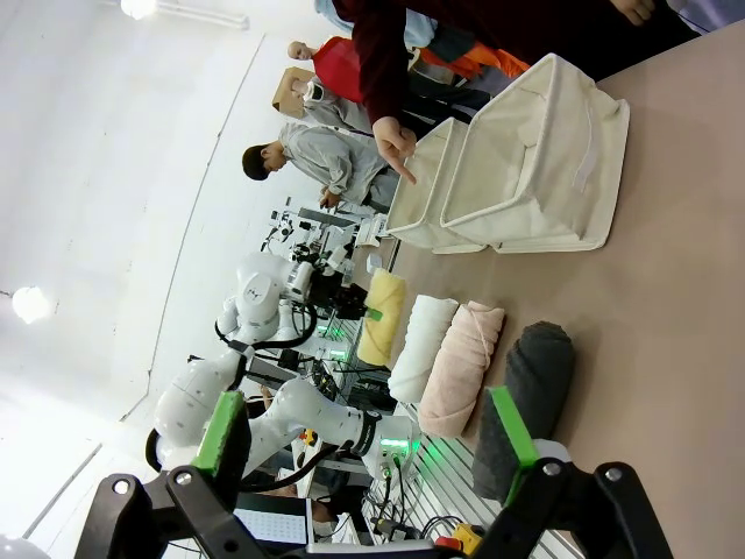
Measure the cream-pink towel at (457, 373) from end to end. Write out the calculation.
Actual span ≈ 21.2 cm
Edge pixels: (437, 435), (481, 305)
Span in pixels = √((481 − 437)² + (435 − 305)²) = 137 px
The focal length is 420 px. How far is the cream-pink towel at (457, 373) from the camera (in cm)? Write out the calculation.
Depth = focal length × actual span / span in pixels = 420 × 21.2 / 137 = 65.0 cm
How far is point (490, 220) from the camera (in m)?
0.543
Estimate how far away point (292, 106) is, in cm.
412.4
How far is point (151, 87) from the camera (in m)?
4.450
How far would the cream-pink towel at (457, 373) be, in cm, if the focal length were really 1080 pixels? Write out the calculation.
Depth = focal length × actual span / span in pixels = 1080 × 21.2 / 137 = 167.1 cm
